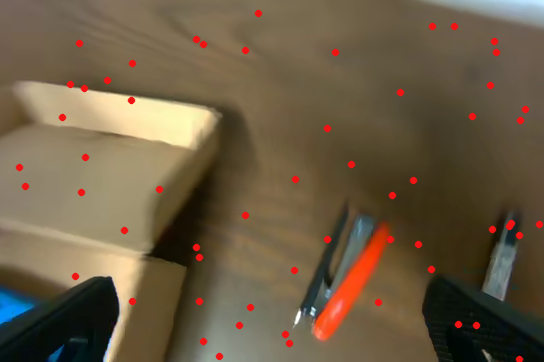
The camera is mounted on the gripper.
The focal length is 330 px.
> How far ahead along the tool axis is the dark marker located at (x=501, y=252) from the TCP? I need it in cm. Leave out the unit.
14.3
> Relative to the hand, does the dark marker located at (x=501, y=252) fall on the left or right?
right
